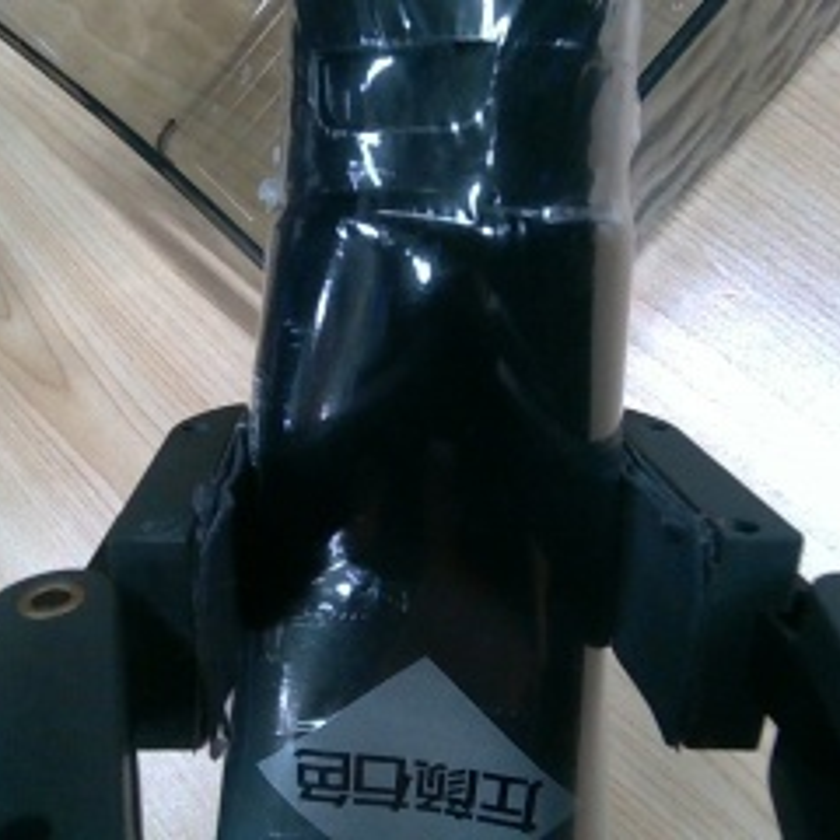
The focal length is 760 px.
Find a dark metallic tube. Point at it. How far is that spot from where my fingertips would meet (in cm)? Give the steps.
Where the fingertips would meet: pixel (412, 463), depth ≈ 11.2 cm
Dark metallic tube: pixel (428, 589), depth ≈ 7.6 cm
Ahead = object depth − fingertip depth = 7.6 − 11.2 = -3.6 cm
Right of the fingertips ≈ -0.1 cm
Down from the fingertips ≈ 1.1 cm
Straight-line distance = √(ahead² + right² + down²) = √((-3.6)² + (-0.1)² + 1.1²) = 3.8 cm
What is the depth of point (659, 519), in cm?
7.7
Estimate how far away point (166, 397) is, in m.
0.24
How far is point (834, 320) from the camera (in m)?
0.18
